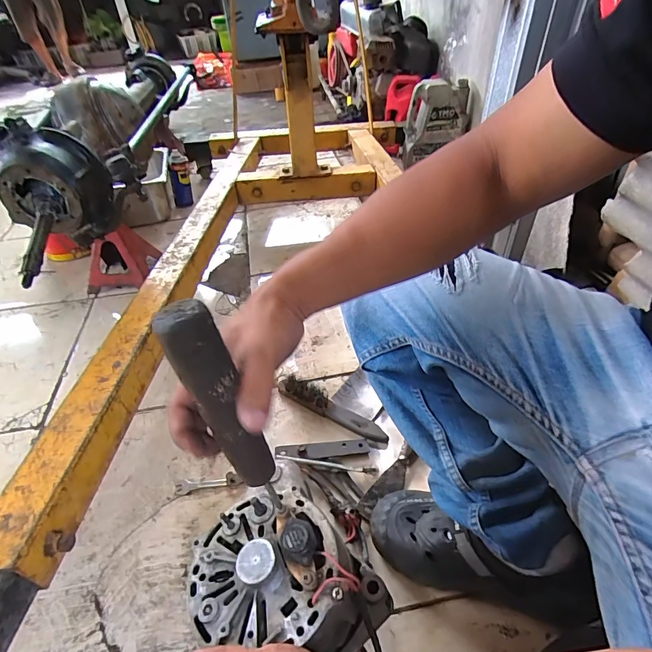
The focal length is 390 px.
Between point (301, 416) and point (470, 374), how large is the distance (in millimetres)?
432

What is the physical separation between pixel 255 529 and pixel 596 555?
0.278m

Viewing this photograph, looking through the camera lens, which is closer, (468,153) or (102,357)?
(468,153)

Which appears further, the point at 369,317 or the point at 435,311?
the point at 369,317

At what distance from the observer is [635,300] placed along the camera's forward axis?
81.9cm

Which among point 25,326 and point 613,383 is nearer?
point 613,383

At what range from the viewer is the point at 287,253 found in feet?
3.819

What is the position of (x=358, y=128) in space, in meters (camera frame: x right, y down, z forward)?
(0.121, -0.731, 1.455)

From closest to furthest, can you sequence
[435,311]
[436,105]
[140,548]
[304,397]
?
[435,311] < [140,548] < [304,397] < [436,105]

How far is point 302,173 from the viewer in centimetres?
114.7

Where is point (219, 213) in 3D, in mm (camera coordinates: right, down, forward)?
(-278, -294, 1031)

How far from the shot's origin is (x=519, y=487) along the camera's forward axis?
16.96 inches

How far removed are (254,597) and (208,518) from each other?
313 mm

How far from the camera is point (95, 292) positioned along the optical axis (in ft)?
3.389

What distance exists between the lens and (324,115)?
2.157 m

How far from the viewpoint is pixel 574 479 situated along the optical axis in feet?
1.035

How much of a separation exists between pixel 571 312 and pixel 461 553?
1.020ft

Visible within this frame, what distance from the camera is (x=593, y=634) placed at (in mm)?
428

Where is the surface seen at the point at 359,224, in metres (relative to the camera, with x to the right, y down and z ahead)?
(0.027, -0.082, 0.318)

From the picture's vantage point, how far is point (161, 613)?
0.517 metres

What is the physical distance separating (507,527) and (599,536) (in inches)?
5.60

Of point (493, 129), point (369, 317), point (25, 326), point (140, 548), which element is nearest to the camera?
point (493, 129)

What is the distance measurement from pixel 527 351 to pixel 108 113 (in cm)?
106.4
